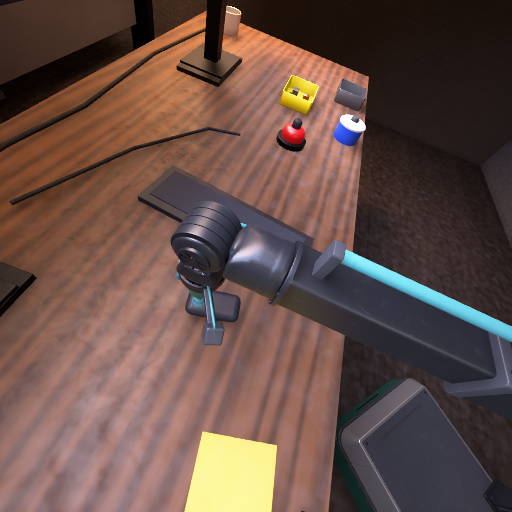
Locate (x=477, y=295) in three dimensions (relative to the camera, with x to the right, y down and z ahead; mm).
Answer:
(1551, 277, 1815)

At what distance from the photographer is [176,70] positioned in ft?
3.39

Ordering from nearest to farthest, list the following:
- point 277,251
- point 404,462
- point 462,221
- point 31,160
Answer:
point 277,251, point 31,160, point 404,462, point 462,221

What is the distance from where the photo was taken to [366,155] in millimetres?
2475

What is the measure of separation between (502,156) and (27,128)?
380.4cm

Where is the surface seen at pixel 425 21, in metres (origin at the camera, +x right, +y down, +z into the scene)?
(1.440, -1.992, 2.201)

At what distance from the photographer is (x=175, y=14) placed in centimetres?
266.7

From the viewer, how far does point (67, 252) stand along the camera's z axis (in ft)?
1.76

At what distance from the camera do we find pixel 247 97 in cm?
105.2

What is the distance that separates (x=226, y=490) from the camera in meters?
0.40

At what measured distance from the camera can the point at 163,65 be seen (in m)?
1.03

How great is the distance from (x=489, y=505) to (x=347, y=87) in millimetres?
1775

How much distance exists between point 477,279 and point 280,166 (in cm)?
192.3

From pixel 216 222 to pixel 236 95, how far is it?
973mm

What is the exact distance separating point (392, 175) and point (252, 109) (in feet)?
6.19

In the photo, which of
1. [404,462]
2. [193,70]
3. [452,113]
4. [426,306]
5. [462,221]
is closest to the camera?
[426,306]

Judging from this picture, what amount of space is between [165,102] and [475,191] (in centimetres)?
303.8

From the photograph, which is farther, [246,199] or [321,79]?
[321,79]

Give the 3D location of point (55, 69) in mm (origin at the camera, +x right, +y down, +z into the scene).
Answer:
(-1592, -1481, 2058)

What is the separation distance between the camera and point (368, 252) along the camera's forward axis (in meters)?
1.79

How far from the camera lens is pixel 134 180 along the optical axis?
682mm

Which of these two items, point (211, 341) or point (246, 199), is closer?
point (211, 341)

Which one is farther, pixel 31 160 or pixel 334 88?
pixel 334 88
